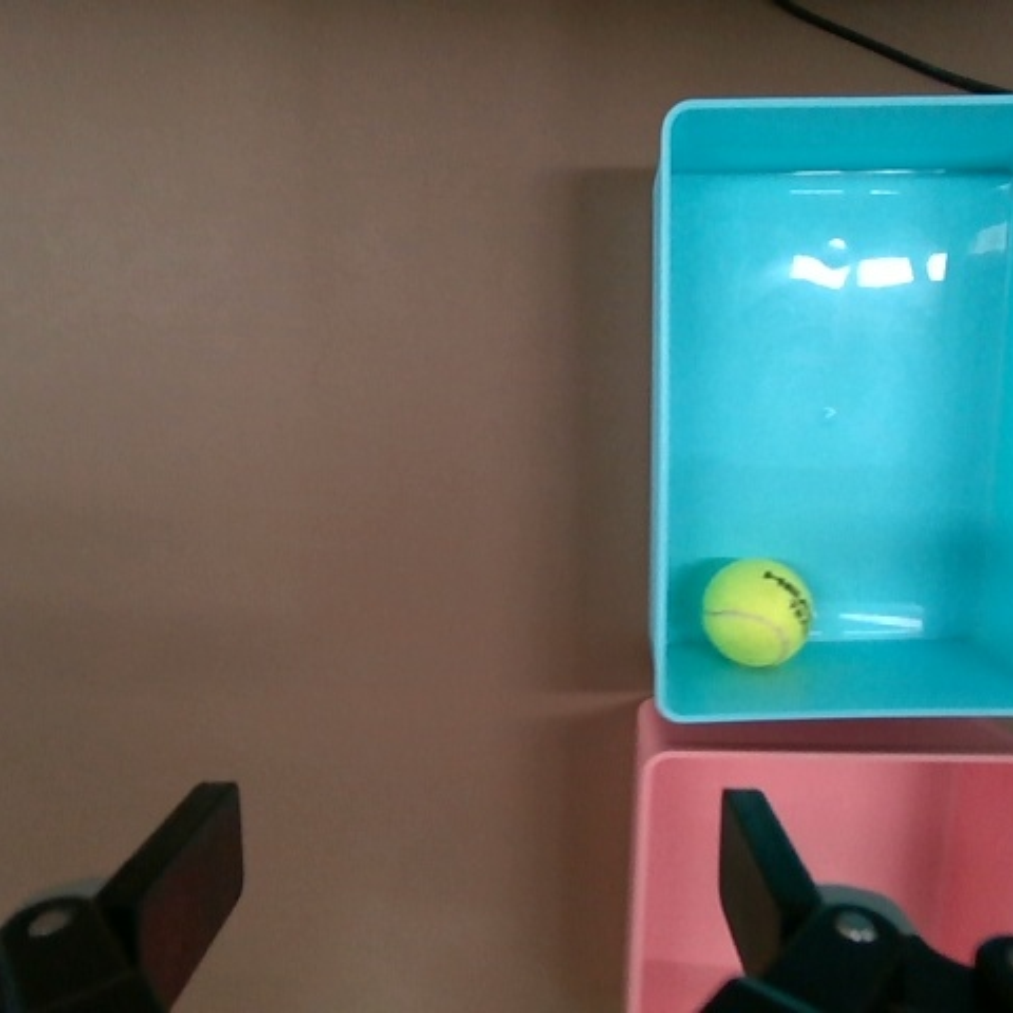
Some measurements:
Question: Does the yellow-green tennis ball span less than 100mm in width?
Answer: Yes.

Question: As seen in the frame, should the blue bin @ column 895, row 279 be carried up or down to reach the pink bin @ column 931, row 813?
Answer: down

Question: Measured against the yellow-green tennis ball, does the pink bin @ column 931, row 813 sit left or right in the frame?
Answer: right

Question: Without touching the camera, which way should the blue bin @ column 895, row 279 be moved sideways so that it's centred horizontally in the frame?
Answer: left

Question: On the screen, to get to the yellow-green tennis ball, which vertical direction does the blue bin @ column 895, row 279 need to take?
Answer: down

